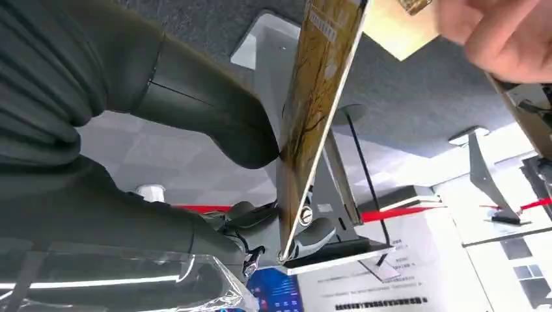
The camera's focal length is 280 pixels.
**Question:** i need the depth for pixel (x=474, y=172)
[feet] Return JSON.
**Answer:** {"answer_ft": 9.5}

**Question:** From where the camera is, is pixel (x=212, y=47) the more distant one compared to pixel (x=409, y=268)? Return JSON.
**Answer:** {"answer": false}

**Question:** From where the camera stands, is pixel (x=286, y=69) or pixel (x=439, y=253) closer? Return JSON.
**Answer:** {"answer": "pixel (x=286, y=69)"}

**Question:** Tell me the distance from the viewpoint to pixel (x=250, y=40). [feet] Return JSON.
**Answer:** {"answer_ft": 4.2}

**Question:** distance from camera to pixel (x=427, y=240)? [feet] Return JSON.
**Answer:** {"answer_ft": 14.8}

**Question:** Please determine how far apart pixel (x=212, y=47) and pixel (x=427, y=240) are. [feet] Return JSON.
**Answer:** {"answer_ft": 15.1}

